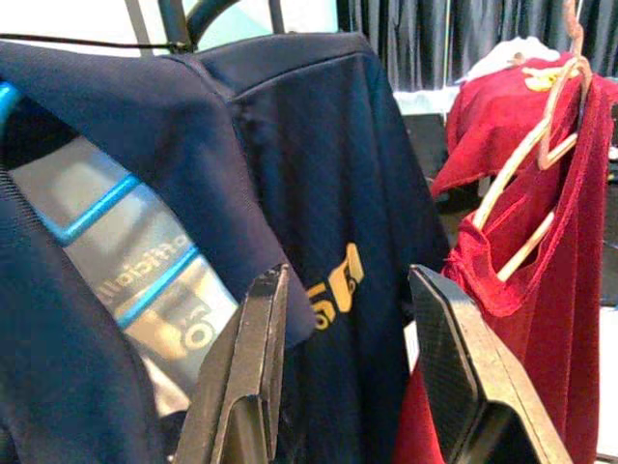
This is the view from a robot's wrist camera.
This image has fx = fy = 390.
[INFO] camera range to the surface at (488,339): 8.0 cm.
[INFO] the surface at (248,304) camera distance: 8.9 cm.
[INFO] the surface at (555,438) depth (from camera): 6.3 cm.
